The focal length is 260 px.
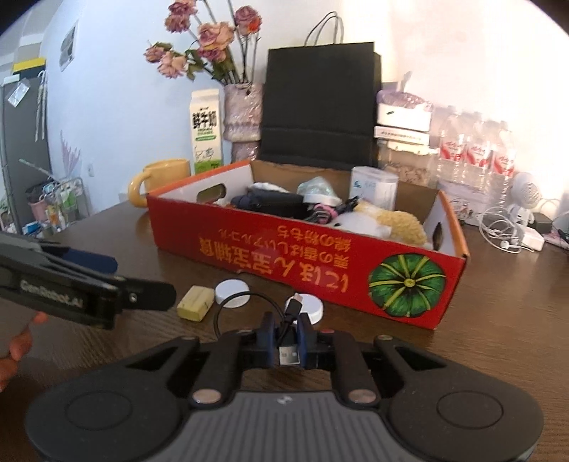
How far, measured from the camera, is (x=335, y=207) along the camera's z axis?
0.268 meters

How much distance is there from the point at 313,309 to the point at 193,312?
9.6 cm

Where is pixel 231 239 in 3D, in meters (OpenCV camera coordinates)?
(-0.051, -0.016, 0.244)

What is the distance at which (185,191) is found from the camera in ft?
1.099

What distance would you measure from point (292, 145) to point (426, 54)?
1.316 feet

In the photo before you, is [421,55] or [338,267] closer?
[338,267]

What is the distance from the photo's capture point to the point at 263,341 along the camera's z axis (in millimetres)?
95

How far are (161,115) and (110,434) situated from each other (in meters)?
1.073

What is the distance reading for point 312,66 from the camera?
0.452 m

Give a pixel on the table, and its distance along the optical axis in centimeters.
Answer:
[498, 302], 22.1 centimeters

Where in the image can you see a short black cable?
[290, 325]

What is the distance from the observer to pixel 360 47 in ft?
1.247

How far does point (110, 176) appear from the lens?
1.172m

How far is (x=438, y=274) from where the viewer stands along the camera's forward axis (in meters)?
0.170

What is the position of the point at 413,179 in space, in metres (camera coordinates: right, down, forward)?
(0.247, -0.150, 0.456)

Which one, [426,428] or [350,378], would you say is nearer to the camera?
[426,428]

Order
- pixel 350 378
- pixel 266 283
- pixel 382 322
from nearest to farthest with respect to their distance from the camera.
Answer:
pixel 350 378 < pixel 382 322 < pixel 266 283

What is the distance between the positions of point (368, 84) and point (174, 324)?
0.505 meters

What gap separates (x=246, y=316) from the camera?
0.214m
